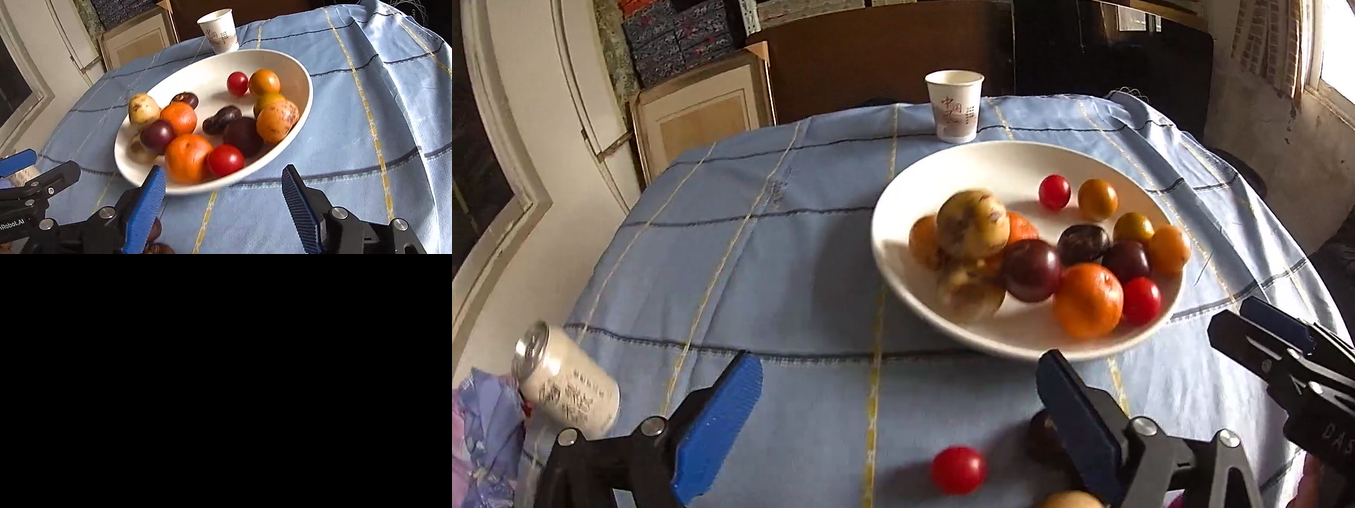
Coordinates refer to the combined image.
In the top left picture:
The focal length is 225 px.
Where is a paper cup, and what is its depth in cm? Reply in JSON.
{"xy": [220, 35], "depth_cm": 42.4}
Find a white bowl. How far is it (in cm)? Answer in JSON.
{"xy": [307, 89], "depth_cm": 22.5}
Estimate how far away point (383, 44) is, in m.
0.29
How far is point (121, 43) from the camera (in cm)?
138.8
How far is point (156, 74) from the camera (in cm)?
50.8
